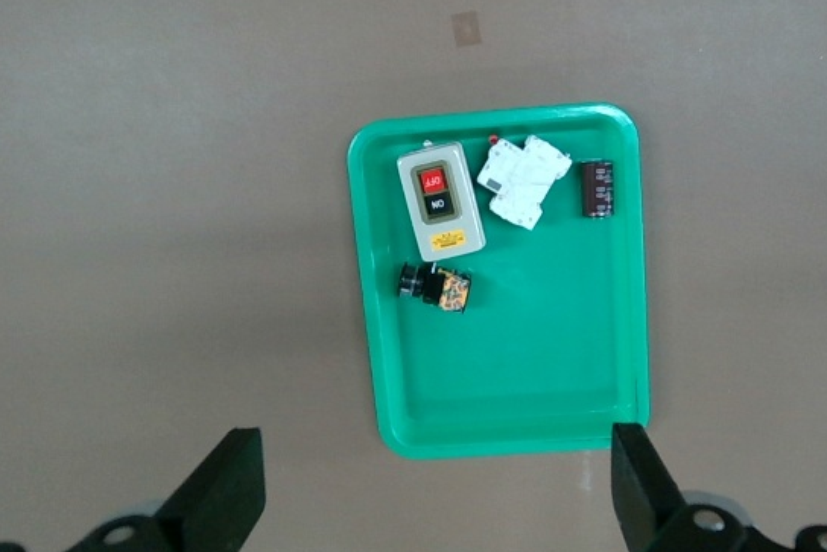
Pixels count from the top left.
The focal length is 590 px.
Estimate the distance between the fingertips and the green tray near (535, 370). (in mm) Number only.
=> 441
